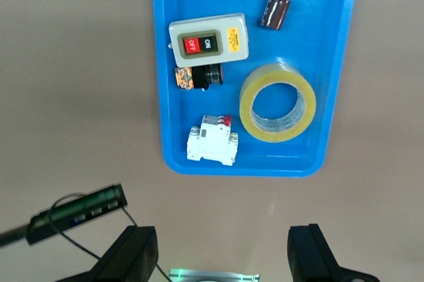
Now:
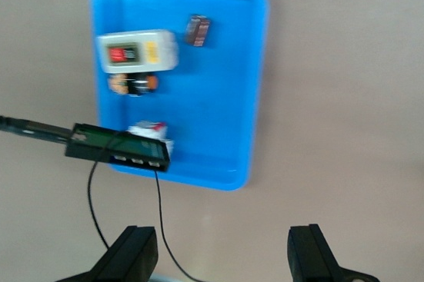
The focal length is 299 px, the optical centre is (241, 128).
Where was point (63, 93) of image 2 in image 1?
[107, 93]
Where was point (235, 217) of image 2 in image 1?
[301, 202]
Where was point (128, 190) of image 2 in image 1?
[185, 191]
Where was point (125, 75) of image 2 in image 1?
[193, 68]
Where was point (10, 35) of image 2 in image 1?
[37, 30]
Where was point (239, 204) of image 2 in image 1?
[306, 189]
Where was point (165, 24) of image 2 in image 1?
[236, 7]
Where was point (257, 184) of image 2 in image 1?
[326, 167]
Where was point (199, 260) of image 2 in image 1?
[261, 249]
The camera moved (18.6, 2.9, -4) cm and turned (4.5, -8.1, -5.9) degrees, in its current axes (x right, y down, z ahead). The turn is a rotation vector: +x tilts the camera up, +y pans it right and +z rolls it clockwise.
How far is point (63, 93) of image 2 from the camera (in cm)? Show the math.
Same point in image 1: (107, 93)
Lens distortion: small
Without the rotation = (107, 93) rotated by (-4.5, 8.1, 5.9) degrees = (159, 107)
Parallax in x = 159 − 63 = 96 px
Pixels from centre = 159 − 241 = -82 px
Depth = (focal length × move right − pixels from centre × move ahead) / parallax = (299 × 18.6 − (-82) × (-4)) / 96 = (5561.4 − 328) / 96 = 5233.4 / 96 = 54.5 cm
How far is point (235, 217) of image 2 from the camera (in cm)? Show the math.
Same point in image 1: (301, 202)
Lens distortion: small
Without the rotation = (301, 202) rotated by (-4.5, 8.1, 5.9) degrees = (339, 239)
Parallax in x = 339 − 235 = 104 px
Pixels from centre = 339 − 241 = 98 px
Depth = (focal length × move right − pixels from centre × move ahead) / parallax = (299 × 18.6 − 98 × (-4)) / 104 = (5561.4 − (-392)) / 104 = 5953.4 / 104 = 57.2 cm
